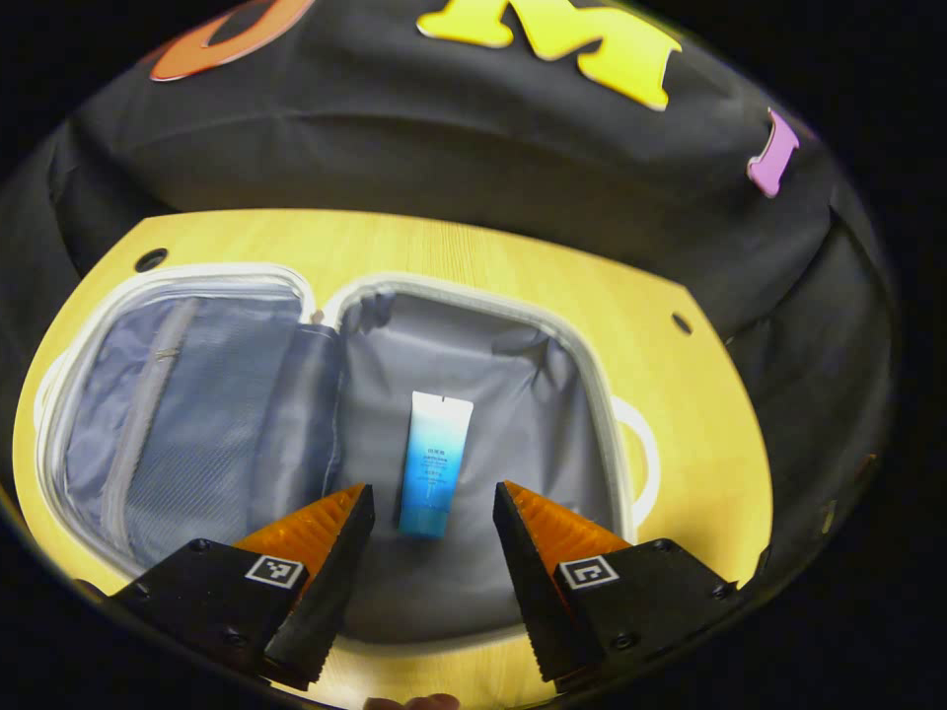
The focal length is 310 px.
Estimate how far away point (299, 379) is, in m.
0.162
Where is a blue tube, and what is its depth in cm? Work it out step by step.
Pixel: (441, 415)
Opposite edges: (405, 462), (459, 471)
Span in pixels = sqrt((459 - 405)**2 + (471 - 462)**2) = 55 px
Actual span ~ 3.6 cm
Distance = focal length * actual span / span in pixels = 310 * 3.6 / 55 = 20.3 cm
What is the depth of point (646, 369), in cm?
33.9
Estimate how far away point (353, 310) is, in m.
0.216
